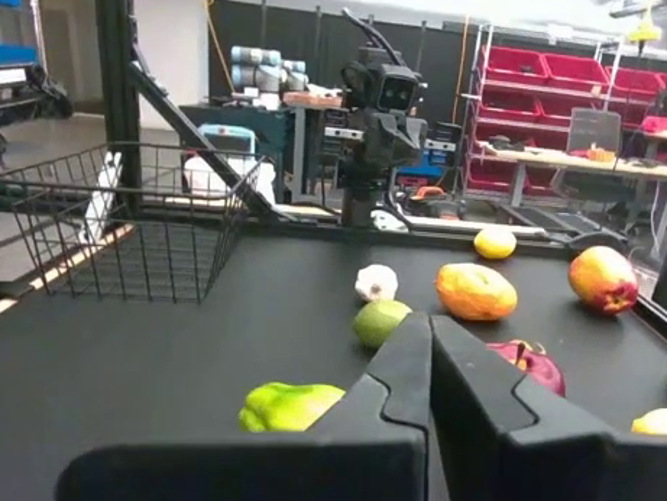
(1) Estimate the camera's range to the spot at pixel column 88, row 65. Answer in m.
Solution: The spot at pixel column 88, row 65 appears at a camera distance of 4.62 meters.
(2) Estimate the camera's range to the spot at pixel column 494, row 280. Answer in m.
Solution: The spot at pixel column 494, row 280 appears at a camera distance of 0.51 meters.
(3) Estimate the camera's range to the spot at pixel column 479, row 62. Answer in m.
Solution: The spot at pixel column 479, row 62 appears at a camera distance of 4.20 meters.
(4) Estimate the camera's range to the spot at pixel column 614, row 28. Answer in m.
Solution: The spot at pixel column 614, row 28 appears at a camera distance of 4.09 meters.
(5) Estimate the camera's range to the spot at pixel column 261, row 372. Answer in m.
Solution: The spot at pixel column 261, row 372 appears at a camera distance of 0.41 meters.
